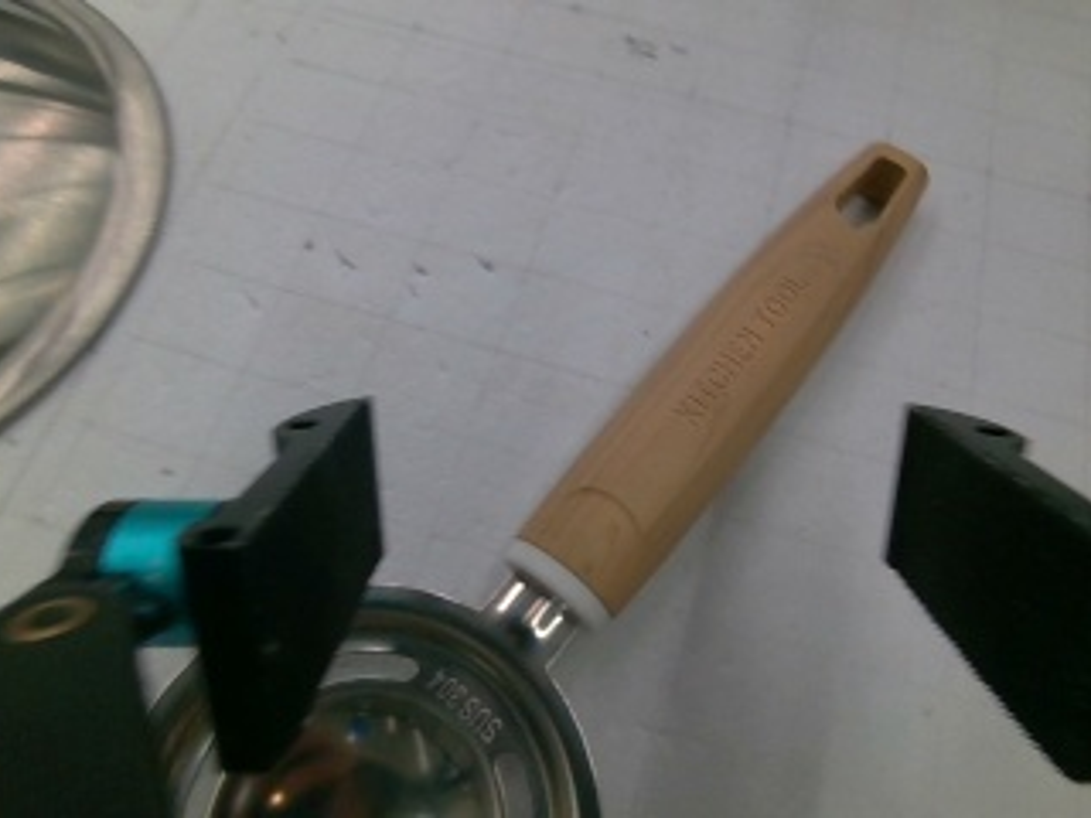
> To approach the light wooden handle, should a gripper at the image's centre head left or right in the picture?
Right.
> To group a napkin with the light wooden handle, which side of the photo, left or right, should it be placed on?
Right.
